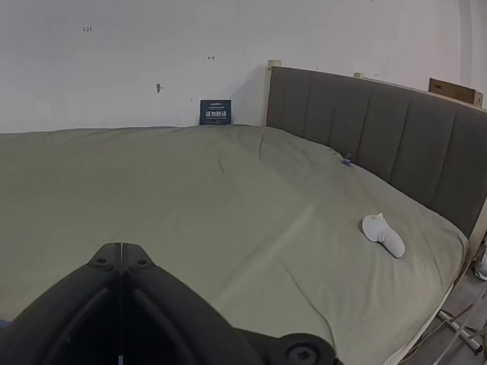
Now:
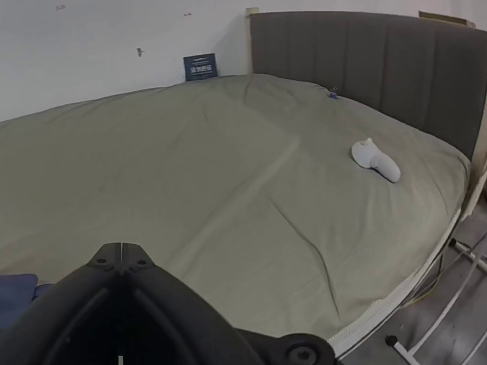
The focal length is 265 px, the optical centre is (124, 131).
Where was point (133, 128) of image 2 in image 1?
[147, 169]
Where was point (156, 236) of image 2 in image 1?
hidden
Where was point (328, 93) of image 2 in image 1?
[341, 159]
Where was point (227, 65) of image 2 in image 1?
[242, 114]
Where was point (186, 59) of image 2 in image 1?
[203, 103]
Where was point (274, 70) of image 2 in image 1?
[289, 127]
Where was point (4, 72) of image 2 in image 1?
[19, 84]
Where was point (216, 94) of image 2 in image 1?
[231, 144]
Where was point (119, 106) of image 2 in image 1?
[133, 140]
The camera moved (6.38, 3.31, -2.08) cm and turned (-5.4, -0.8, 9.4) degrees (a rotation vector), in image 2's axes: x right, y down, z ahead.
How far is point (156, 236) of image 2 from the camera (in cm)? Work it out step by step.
In image 1: hidden, so can't triangulate
Depth ≈ 37.8 cm
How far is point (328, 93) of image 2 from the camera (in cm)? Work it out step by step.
In image 1: (341, 159)
Lens distortion: too large to triangulate
Depth ≈ 69.6 cm
